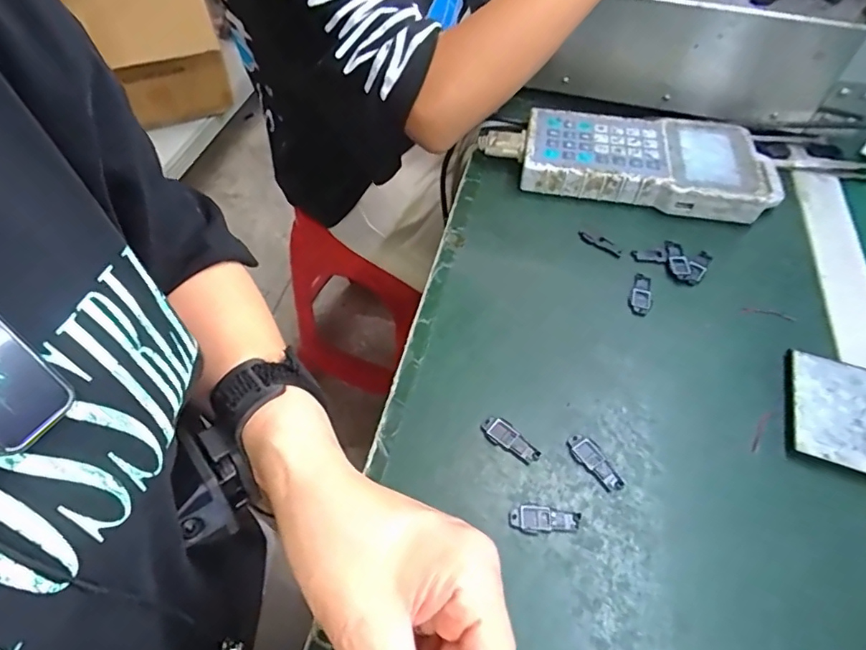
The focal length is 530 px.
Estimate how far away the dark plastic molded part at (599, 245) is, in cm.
44.1
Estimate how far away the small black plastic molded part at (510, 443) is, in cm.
33.6
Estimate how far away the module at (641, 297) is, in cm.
41.0
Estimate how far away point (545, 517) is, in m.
0.305
